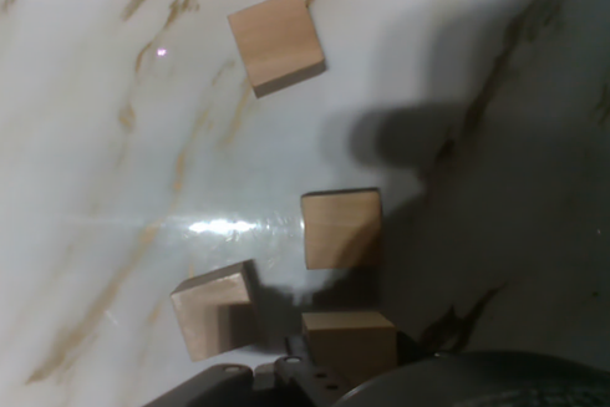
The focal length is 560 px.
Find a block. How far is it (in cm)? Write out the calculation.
Location: (280, 49)
Opposite edges: (241, 57), (313, 29)
Size in the image = √((313 − 241)² + (57 − 29)²) = 77 px
Physical size ≈ 3.0 cm
Distance = focal length × physical size ÷ size in the image = 560 × 3.0 ÷ 77 = 21.8 cm
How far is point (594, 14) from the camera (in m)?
0.240
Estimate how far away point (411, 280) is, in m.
0.249
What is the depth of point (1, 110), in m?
0.257
